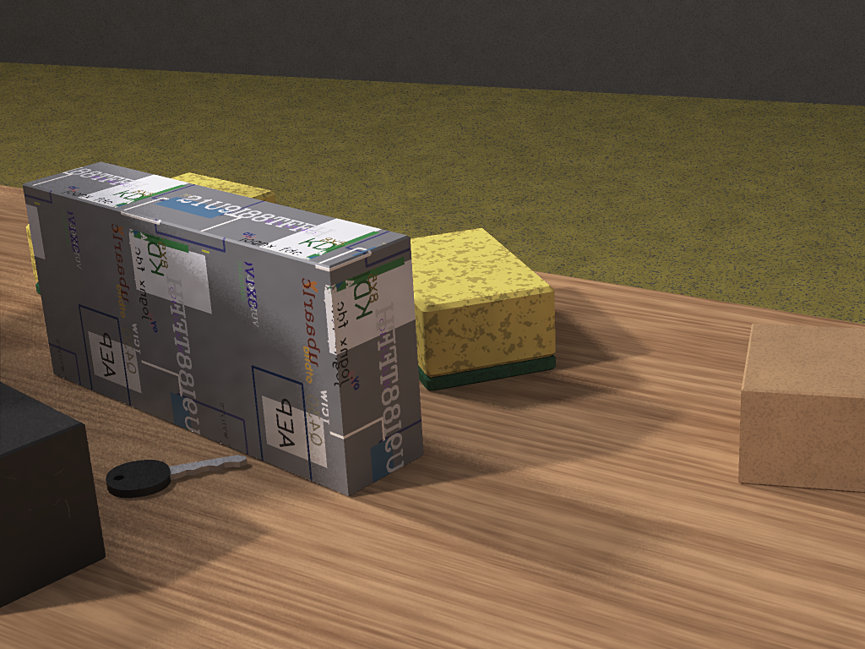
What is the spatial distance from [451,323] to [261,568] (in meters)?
0.157

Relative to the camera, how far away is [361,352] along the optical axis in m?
0.514

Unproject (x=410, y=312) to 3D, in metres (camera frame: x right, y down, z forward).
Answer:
(-0.008, -0.005, 0.529)

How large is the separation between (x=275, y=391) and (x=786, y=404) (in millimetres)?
186

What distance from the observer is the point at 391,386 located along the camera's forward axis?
20.87 inches

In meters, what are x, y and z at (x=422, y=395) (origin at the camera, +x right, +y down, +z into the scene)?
(-0.004, 0.030, 0.606)

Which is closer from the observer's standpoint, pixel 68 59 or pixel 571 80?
pixel 571 80

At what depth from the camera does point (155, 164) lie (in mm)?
3295

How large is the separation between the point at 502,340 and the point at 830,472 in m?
0.157

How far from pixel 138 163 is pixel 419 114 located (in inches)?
28.75

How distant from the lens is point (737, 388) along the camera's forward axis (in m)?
0.596

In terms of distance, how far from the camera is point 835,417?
1.642 feet

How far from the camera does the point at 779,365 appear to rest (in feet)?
1.714

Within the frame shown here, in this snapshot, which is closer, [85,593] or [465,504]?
[85,593]

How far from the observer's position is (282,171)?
3.177 metres

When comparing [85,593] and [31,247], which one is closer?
[85,593]

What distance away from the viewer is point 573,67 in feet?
12.248
